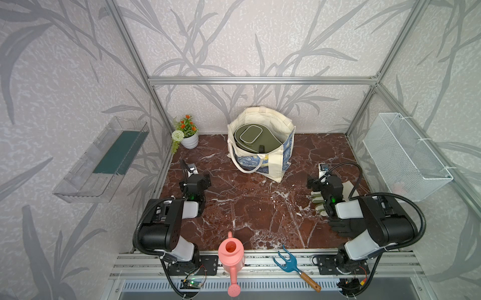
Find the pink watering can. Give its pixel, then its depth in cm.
(231, 257), 66.9 cm
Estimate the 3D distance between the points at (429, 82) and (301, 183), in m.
0.67
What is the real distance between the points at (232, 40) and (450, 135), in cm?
91.5
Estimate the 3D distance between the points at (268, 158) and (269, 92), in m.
0.40
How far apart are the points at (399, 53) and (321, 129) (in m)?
0.56
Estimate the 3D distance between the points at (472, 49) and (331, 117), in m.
0.65
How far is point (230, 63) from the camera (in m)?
0.92
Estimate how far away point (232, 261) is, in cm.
66.3
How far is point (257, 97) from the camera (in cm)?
107.1
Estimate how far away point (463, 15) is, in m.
0.59
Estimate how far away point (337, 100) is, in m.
1.09
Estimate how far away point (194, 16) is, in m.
0.77
